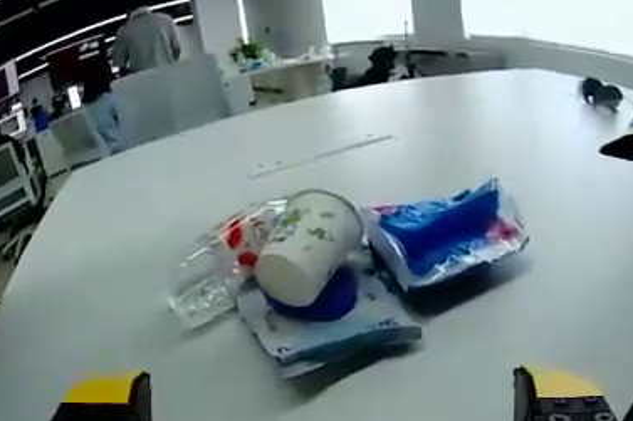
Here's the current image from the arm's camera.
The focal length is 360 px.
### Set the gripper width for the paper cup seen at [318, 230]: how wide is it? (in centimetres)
5.6 centimetres.

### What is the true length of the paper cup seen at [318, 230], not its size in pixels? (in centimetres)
9.6 centimetres.

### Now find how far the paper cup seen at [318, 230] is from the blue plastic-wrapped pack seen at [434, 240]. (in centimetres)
9.9 centimetres.

